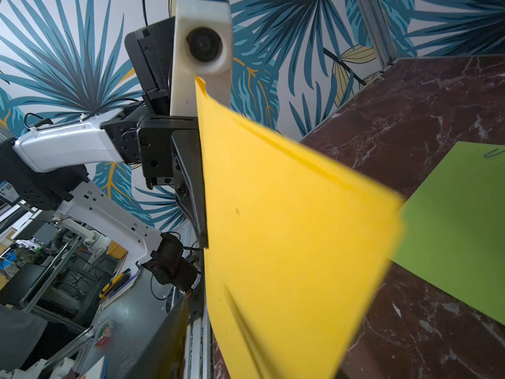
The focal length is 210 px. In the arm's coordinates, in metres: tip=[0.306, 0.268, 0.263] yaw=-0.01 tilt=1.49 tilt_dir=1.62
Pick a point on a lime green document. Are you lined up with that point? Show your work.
Lime green document: pixel (475, 229)
Spot straight below the gripper: below the picture
Gap right in the picture ≈ 0.186 m
Gap up in the picture ≈ 0.139 m
Picture right, in the arm's axes = (cos(yaw), sin(yaw)) = (cos(-0.01), sin(-0.01)) = (1.000, -0.010)
Picture up, in the arm's axes = (-sin(yaw), cos(yaw)) = (0.010, 1.000)
Move = gap right × picture right + gap up × picture up = 0.186 × (1.000, -0.010) + 0.139 × (0.010, 1.000) = (0.187, 0.137) m
Goal = tip + move = (0.306, 0.268) + (0.187, 0.137) = (0.493, 0.405) m
Length of the move = √(0.187² + 0.137²) = 0.232 m
Lined up (within 0.02 m)? 0.232 ≥ 0.02, so no
